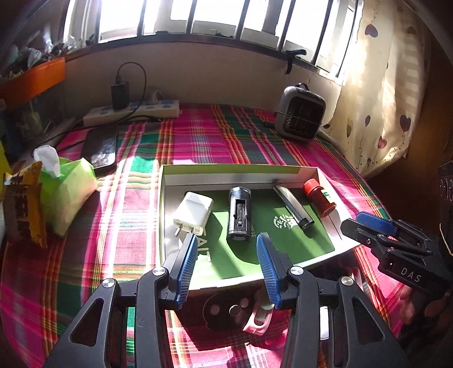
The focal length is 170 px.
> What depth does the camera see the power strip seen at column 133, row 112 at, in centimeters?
I'd say 33.2 centimeters.
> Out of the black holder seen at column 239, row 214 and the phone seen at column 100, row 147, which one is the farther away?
The phone is more distant.
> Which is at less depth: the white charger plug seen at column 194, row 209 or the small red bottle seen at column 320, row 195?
The white charger plug is in front.
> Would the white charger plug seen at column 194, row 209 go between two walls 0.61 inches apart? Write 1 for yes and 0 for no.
0
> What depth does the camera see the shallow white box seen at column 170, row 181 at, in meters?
Roughly 0.218 meters from the viewpoint.
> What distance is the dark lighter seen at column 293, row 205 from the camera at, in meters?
It's 0.224 meters away.
